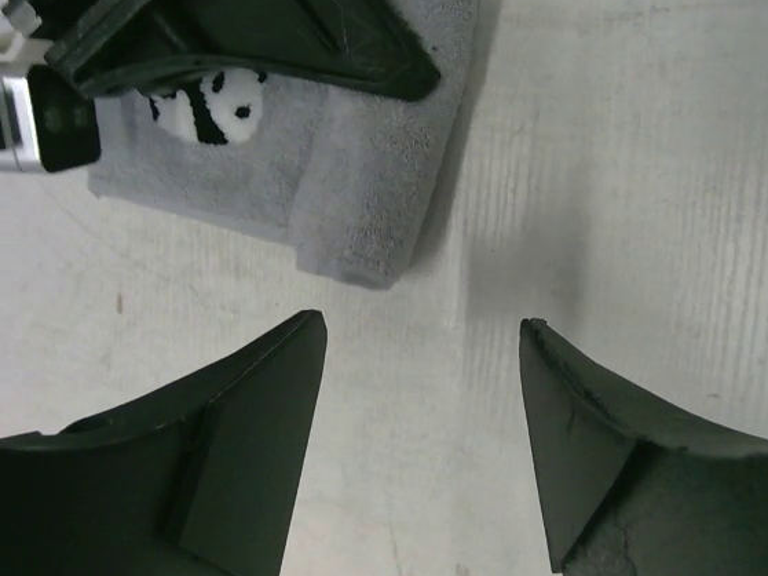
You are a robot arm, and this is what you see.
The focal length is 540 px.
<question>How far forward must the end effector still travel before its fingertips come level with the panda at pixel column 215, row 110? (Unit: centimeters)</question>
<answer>14.2 cm</answer>
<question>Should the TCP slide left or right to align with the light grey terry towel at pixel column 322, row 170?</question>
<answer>left</answer>
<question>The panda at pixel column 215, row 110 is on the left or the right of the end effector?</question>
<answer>left</answer>
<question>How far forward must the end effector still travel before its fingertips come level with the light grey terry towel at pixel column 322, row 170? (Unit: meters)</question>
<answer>0.086 m</answer>
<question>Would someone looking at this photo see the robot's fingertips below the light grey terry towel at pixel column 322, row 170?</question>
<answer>yes</answer>
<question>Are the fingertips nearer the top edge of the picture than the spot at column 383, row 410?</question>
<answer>yes</answer>
